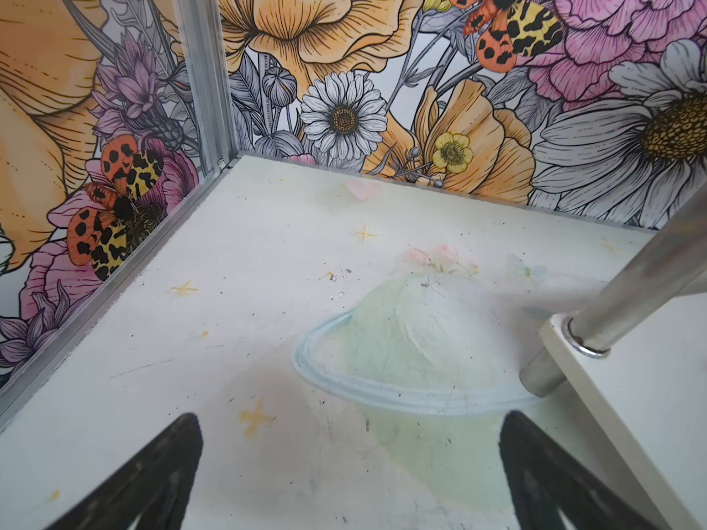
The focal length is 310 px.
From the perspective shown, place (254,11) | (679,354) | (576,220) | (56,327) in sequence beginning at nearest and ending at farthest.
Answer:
1. (679,354)
2. (56,327)
3. (254,11)
4. (576,220)

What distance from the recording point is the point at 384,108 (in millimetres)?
431

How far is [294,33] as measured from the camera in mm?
391

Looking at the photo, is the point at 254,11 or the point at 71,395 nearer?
the point at 71,395

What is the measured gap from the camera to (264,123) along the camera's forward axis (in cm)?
47.5

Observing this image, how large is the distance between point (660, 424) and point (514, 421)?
0.16 metres

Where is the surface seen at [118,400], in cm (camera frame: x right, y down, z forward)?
(-16.2, 8.8, 21.6)

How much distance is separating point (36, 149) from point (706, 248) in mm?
438

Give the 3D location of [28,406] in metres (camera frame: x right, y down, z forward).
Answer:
(-0.216, 0.088, 0.207)

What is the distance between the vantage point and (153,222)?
39.3 cm

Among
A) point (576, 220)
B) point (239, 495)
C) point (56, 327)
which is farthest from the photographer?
point (576, 220)

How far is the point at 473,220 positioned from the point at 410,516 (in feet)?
1.06

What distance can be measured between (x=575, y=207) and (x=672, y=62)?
0.19 m

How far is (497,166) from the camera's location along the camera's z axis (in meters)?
0.46

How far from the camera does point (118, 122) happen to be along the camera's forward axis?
313 mm

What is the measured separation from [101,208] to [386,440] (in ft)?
1.11

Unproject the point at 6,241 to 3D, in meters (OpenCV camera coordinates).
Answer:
(-0.266, -0.017, 0.236)

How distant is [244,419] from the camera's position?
21.7 cm

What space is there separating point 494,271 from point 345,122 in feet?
0.94

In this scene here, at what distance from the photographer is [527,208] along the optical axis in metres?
0.49

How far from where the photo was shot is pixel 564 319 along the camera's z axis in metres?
0.22

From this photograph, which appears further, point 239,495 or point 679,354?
point 679,354

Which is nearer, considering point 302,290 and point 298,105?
point 302,290
